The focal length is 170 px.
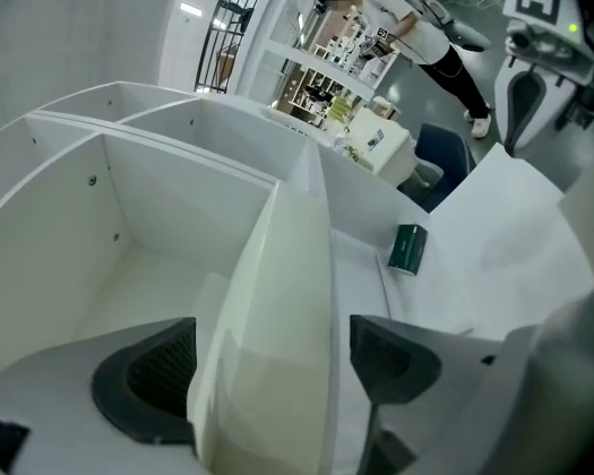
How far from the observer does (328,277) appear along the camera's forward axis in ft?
0.404

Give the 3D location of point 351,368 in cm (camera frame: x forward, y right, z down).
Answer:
(35.6, 13.9, 31.8)

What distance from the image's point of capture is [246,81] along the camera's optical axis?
2574 millimetres

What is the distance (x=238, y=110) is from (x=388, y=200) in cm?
53.5

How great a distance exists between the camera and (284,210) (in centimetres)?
11.2

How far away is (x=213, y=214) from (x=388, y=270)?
673 millimetres

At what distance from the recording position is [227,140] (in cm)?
39.9

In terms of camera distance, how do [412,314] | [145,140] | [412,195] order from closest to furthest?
[145,140]
[412,314]
[412,195]

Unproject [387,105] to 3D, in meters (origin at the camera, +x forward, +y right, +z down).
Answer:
(1.139, 0.792, -1.091)

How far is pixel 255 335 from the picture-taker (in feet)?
0.296

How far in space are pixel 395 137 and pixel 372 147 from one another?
8.33 inches

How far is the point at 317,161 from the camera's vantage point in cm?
32.1

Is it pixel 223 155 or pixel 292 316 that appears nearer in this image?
pixel 292 316

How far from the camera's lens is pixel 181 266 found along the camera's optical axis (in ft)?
1.003

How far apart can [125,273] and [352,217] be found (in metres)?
0.675

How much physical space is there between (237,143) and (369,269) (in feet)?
2.012

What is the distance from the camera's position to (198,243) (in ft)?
0.873

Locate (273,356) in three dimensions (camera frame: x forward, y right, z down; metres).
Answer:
(0.093, -0.013, 0.074)

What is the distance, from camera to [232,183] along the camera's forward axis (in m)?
0.181

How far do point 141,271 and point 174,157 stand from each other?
254 mm

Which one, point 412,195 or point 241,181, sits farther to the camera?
point 412,195

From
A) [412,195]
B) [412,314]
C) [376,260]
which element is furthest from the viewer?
[412,195]

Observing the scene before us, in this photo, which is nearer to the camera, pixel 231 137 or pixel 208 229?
pixel 208 229
